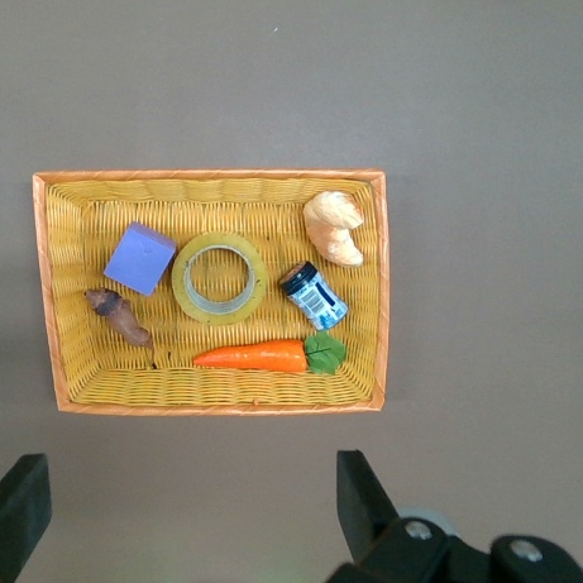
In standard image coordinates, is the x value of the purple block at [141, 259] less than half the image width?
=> Yes
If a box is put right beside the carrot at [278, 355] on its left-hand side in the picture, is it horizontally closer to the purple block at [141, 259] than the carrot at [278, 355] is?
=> Yes
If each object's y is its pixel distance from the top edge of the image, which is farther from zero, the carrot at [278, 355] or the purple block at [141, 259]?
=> The carrot
